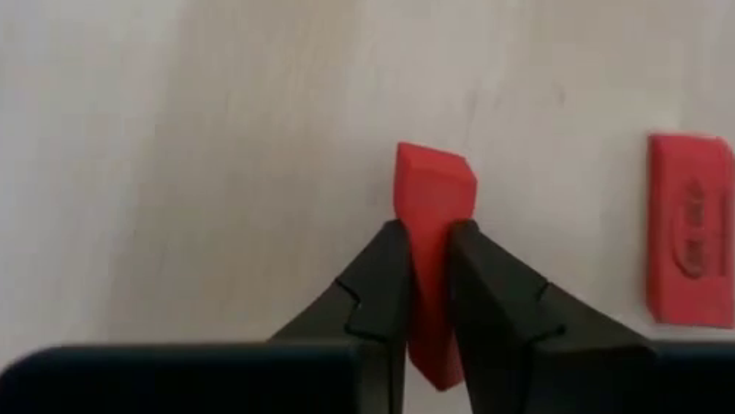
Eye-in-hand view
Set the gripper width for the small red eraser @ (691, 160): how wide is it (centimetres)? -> 2.1 cm
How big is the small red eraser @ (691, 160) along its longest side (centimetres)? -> 4.7 cm
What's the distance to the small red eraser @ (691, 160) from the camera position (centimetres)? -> 12.1 cm
